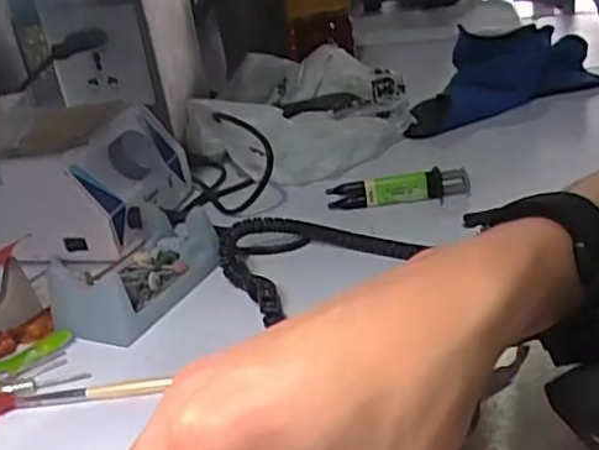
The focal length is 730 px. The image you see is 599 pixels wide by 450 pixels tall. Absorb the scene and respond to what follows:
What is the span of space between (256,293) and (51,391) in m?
0.124

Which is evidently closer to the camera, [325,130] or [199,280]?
[199,280]

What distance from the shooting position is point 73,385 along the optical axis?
392mm

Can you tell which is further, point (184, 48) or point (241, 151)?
point (184, 48)

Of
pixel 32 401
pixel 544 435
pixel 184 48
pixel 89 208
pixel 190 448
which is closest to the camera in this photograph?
pixel 190 448

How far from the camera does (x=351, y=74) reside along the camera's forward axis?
779mm

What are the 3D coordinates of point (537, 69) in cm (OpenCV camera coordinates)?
(23.3, -15.2, 70.5)

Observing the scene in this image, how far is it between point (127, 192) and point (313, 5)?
18.98 inches

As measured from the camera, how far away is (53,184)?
0.497 meters

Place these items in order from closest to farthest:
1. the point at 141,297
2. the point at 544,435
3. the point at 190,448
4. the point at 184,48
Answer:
the point at 190,448 < the point at 544,435 < the point at 141,297 < the point at 184,48

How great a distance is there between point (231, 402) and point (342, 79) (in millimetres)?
632

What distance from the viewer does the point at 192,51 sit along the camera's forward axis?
73.1 cm

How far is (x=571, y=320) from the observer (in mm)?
259

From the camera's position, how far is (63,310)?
0.439 m

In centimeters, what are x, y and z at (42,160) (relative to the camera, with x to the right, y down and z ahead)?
(-17.4, -4.4, 50.0)

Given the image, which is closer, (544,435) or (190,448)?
(190,448)

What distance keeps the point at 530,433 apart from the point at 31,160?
36.7 cm

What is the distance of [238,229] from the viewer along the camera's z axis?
1.601ft

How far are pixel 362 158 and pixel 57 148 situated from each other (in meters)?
0.248

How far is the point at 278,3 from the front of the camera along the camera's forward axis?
3.023ft

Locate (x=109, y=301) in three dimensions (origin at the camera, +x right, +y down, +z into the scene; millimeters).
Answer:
(-108, 43, 420)

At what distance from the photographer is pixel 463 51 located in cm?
72.5

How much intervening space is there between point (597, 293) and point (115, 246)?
34.6 centimetres
